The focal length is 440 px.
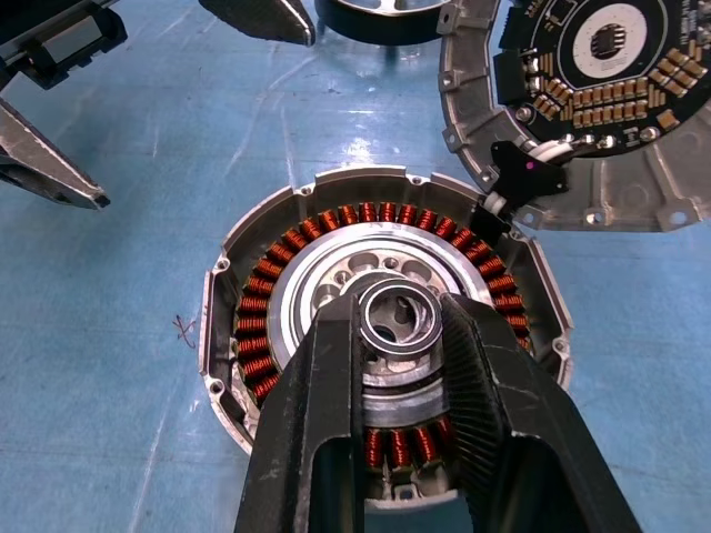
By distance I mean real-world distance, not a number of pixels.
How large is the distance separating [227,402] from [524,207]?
0.301ft

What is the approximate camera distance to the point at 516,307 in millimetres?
116

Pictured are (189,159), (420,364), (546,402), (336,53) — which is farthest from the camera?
(336,53)

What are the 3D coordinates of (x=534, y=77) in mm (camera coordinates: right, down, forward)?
(51, -52, 117)

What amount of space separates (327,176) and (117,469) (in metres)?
0.102

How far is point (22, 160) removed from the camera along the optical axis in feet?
0.314

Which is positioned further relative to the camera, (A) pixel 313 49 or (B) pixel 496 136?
(A) pixel 313 49

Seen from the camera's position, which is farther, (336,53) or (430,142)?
(336,53)

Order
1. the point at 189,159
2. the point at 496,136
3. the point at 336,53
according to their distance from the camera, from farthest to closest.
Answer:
the point at 336,53 → the point at 189,159 → the point at 496,136

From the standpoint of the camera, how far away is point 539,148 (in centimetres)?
11.6

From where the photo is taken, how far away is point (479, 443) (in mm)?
70

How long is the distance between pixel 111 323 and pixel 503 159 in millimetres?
133

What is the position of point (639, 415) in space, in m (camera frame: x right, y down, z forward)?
(0.087, 0.043, 0.128)

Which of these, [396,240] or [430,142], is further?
[430,142]

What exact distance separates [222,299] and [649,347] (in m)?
0.134

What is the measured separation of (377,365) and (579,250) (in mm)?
104

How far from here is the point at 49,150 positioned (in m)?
0.098

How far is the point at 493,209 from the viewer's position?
0.126 metres

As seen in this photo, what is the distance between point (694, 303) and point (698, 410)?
0.039 metres

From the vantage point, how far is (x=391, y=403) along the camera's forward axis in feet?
0.305

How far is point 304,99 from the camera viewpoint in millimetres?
205

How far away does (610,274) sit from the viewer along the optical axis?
0.154m

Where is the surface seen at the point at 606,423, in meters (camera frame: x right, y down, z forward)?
(0.076, 0.045, 0.127)
